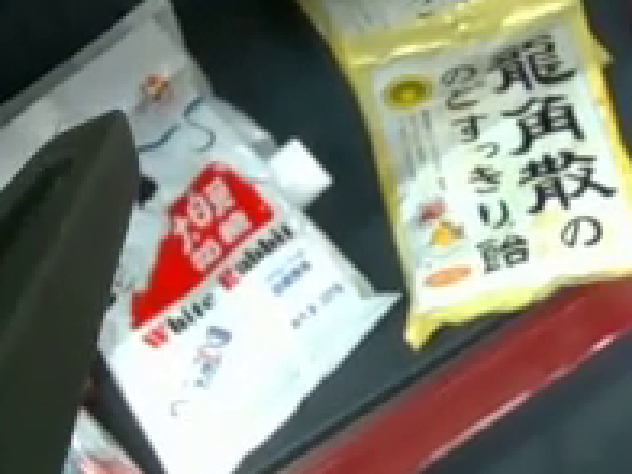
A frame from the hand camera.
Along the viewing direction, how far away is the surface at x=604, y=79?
575 millimeters
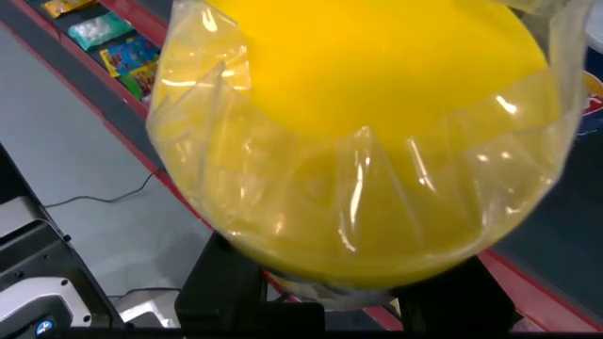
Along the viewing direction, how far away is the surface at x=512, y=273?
316 millimeters
